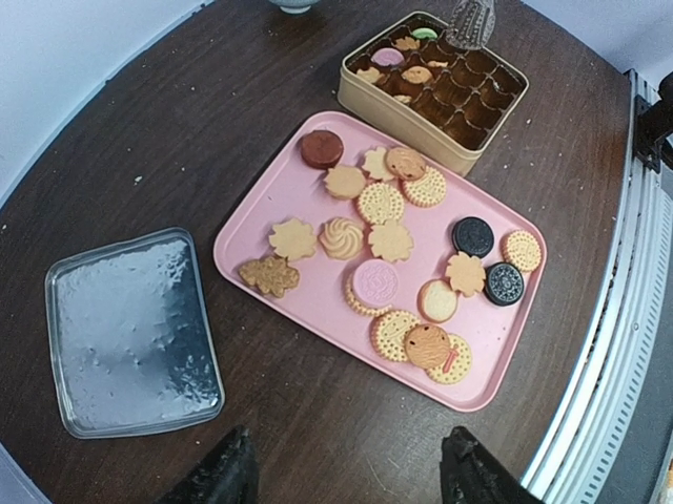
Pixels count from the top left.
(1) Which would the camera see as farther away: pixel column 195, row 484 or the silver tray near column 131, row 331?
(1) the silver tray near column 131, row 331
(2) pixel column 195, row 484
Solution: 1
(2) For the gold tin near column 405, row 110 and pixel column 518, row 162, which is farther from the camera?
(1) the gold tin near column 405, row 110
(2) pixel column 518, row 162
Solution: 2
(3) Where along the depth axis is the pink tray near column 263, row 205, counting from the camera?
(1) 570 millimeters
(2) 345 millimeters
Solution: 2
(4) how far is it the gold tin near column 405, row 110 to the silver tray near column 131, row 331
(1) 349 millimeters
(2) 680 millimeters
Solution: 1
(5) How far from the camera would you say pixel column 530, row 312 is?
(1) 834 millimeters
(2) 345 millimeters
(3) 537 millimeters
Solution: 2
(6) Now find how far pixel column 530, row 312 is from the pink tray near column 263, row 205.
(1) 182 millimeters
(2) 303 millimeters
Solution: 2
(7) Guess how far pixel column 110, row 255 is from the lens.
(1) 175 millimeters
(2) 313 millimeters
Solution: 2
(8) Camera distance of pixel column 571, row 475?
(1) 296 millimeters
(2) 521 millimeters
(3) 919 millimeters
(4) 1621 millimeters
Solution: 1
